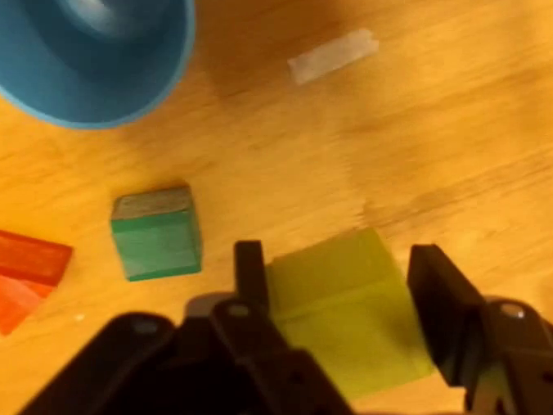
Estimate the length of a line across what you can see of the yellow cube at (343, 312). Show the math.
Physical size ≈ 4.1 cm
Edges: (319, 242), (371, 394)
Apparent size = √((371 − 319)² + (394 − 242)²) = 161 px
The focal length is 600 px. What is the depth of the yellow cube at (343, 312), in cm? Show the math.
Distance = focal length × physical size ÷ apparent size = 600 × 4.1 ÷ 161 = 15.3 cm
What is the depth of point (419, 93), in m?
0.29
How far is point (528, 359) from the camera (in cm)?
10.1
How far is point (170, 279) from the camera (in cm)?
34.2
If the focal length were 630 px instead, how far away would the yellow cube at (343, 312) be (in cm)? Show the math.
Distance = focal length × physical size ÷ apparent size = 630 × 4.1 ÷ 161 = 16.0 cm
